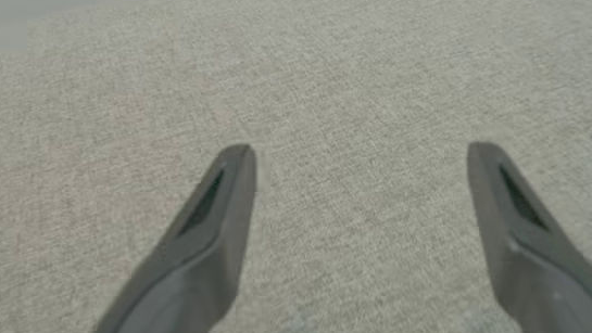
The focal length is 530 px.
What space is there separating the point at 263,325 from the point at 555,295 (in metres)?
0.09

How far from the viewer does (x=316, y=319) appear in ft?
0.46

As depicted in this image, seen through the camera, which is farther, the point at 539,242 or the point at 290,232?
the point at 290,232

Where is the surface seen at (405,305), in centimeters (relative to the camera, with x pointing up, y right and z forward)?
(-3.6, 2.9, 14.0)

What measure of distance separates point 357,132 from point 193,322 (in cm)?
12.3

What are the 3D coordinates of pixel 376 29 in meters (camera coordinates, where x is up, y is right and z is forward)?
(0.065, 0.038, 0.246)

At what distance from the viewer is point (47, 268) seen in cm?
16.4

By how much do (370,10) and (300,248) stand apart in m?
0.15

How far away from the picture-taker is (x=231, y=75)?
22.9 cm

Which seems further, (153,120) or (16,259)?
(153,120)

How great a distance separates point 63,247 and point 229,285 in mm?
100

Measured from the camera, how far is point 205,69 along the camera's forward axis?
0.23 meters

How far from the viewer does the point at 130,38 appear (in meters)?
0.28

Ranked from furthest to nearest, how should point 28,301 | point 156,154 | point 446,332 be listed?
point 156,154 → point 28,301 → point 446,332

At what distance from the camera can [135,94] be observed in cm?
22.6

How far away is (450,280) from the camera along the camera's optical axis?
0.469ft

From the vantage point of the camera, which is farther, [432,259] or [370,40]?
[370,40]

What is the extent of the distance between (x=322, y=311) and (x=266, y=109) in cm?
9.1

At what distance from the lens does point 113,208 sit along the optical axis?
178 mm

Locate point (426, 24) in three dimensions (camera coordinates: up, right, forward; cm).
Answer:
(6.8, 6.2, 24.6)

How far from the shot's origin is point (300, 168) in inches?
7.11

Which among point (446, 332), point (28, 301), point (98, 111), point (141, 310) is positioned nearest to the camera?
point (141, 310)

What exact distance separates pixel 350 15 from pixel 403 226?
13.9 cm
